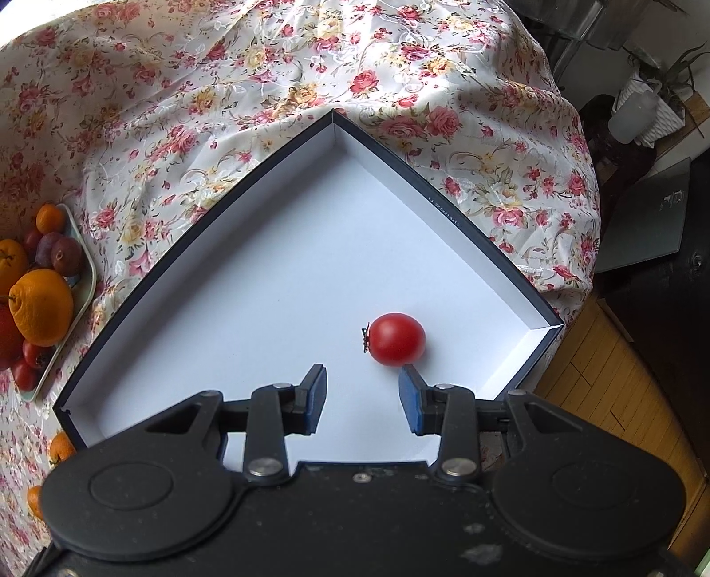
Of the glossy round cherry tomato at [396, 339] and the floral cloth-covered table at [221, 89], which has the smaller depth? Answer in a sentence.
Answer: Comparing the glossy round cherry tomato at [396, 339] with the floral cloth-covered table at [221, 89], the nearer to the camera is the glossy round cherry tomato.
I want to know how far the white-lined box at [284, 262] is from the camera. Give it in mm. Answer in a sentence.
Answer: The depth of the white-lined box at [284, 262] is 230 millimeters.
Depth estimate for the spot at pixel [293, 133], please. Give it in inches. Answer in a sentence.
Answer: Measured from the camera, the spot at pixel [293, 133] is 9.6 inches away.
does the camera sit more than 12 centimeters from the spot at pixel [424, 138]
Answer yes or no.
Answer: Yes.
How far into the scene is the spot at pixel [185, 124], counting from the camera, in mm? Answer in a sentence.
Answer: The depth of the spot at pixel [185, 124] is 261 millimeters.
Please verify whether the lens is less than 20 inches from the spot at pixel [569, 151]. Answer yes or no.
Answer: Yes.
